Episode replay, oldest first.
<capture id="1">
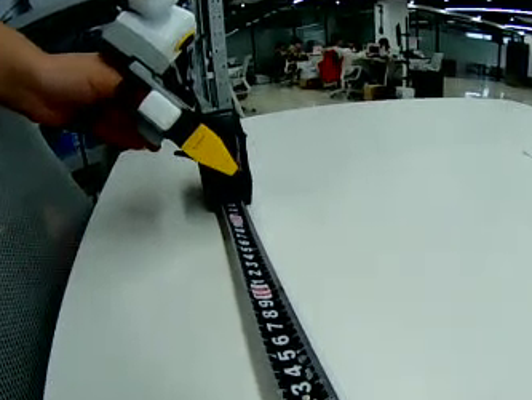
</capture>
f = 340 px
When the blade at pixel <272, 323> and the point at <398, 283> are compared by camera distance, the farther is the point at <398, 283>.
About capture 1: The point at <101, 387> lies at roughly 14.8 cm from the camera.
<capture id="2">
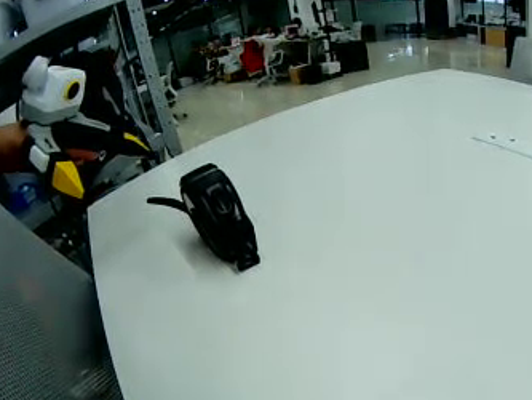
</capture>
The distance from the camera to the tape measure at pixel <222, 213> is 31.7 cm.
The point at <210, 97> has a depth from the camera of 517.2 cm.
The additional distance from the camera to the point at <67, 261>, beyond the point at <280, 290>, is 9.1 cm.
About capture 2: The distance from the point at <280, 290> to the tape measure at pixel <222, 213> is 9.0 cm.
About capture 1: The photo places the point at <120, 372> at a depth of 15.7 cm.
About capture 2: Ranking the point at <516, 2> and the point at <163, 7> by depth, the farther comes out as the point at <163, 7>.
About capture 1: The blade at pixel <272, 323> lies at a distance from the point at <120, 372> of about 9.1 cm.
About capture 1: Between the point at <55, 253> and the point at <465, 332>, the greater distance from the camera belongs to the point at <55, 253>.
